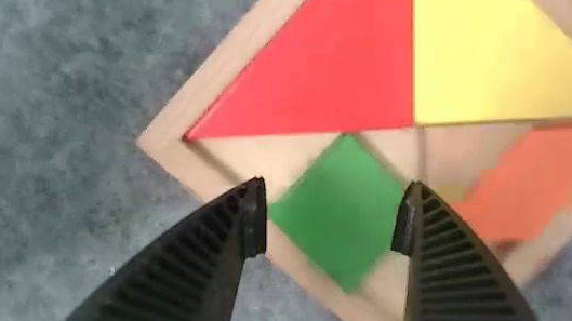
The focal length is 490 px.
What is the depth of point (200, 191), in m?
0.153
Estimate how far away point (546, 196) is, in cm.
15.0
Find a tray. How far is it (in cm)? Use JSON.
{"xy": [176, 147], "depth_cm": 14.9}
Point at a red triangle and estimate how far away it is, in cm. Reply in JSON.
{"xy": [344, 52], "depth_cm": 14.4}
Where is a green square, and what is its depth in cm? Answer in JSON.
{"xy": [343, 219], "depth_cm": 15.3}
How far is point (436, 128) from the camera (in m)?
0.151
